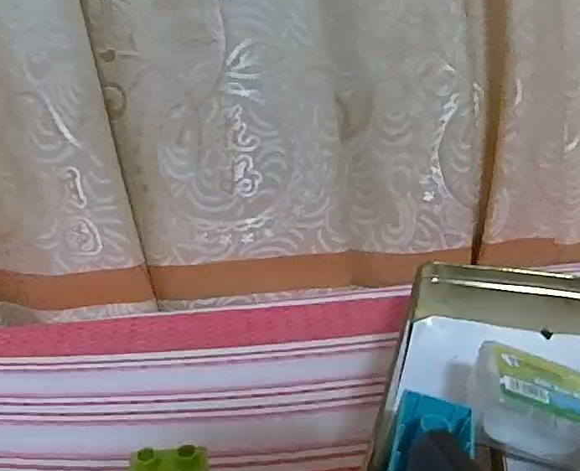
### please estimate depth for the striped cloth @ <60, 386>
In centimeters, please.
28.6

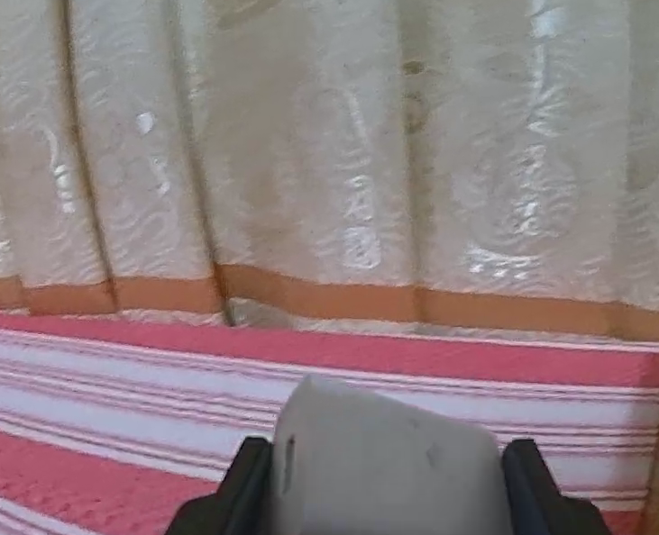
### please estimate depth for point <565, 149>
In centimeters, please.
34.5

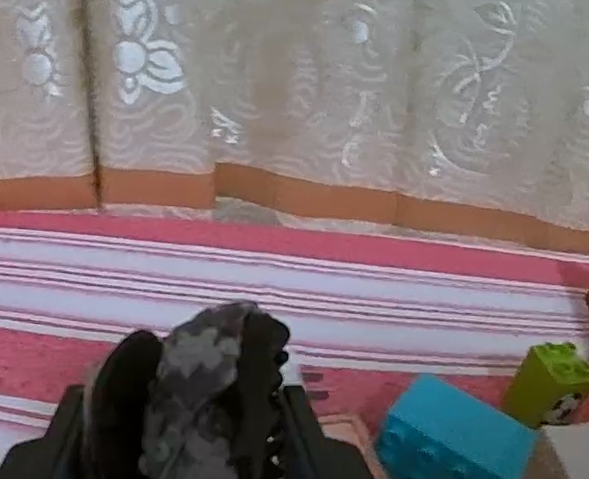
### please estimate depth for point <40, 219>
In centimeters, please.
35.8

